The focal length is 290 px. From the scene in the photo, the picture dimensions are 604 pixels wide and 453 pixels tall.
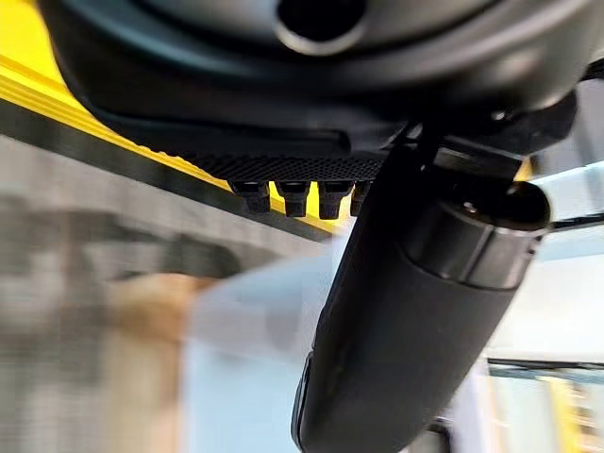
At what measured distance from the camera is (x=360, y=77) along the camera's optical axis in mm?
49

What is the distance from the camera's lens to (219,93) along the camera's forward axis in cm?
5.3

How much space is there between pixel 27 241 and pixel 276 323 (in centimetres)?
39.3

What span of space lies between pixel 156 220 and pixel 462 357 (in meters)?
0.585

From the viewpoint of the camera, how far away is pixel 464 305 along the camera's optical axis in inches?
2.63

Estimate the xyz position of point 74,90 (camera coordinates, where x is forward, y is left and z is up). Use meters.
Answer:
(0.055, 0.047, 0.029)

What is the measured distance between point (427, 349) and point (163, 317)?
1.432 feet

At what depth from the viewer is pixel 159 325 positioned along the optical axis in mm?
421

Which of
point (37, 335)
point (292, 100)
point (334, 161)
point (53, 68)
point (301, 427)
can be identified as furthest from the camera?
point (37, 335)

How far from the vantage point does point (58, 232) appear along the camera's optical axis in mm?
432

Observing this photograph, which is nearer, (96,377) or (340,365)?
(340,365)

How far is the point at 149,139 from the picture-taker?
0.209 ft

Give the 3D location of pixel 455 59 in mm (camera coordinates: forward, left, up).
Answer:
(47, -23, 29)

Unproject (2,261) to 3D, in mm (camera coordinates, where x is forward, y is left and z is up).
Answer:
(380, 423, -32)

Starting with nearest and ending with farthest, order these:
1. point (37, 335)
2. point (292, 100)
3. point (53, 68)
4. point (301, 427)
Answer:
point (292, 100), point (301, 427), point (53, 68), point (37, 335)

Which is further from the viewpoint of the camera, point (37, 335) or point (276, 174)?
point (37, 335)

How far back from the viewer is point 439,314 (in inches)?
2.73

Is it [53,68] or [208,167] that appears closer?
[208,167]

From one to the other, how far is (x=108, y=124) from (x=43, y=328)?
1.649 feet

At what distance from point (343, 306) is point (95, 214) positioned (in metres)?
0.542

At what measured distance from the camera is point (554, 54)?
4.7cm

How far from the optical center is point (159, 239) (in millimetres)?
545

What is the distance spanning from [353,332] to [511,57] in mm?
68
